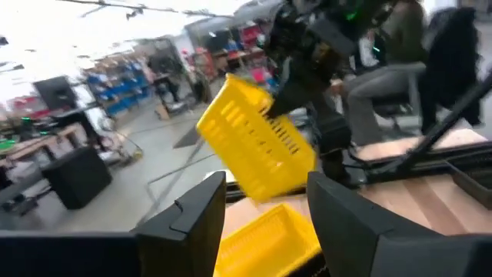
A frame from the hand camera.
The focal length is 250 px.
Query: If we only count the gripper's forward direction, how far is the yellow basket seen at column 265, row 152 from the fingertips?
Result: Around 181 millimetres
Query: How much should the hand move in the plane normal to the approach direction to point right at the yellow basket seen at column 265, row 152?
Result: Right: 11 millimetres, then down: 61 millimetres
